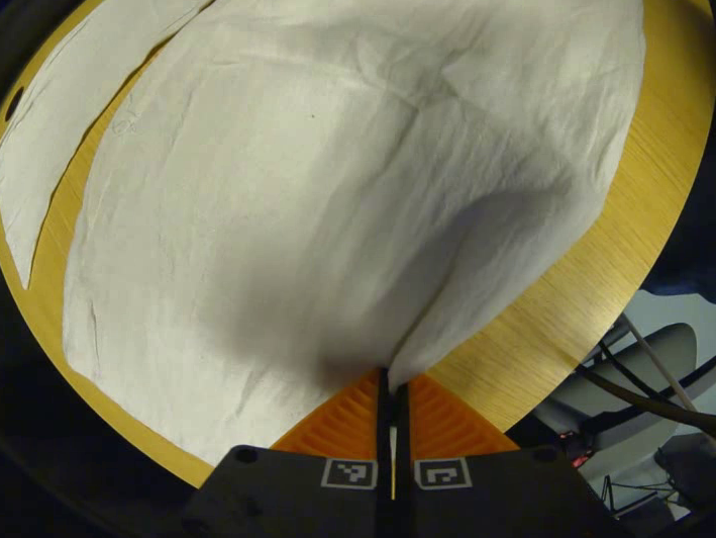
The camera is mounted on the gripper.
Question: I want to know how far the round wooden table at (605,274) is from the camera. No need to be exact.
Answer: 108 millimetres from the camera.

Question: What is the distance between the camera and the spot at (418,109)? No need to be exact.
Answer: Roughly 103 millimetres from the viewpoint.

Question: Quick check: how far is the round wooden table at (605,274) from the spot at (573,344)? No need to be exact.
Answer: Roughly 38 millimetres in a straight line.

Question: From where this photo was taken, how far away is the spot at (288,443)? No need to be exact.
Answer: About 84 millimetres from the camera.

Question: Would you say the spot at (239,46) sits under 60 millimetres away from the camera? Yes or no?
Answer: no

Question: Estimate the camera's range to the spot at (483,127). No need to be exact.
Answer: Maybe 101 millimetres.

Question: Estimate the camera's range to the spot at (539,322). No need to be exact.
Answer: Roughly 116 millimetres.

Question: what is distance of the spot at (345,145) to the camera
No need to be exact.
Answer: About 109 millimetres from the camera.

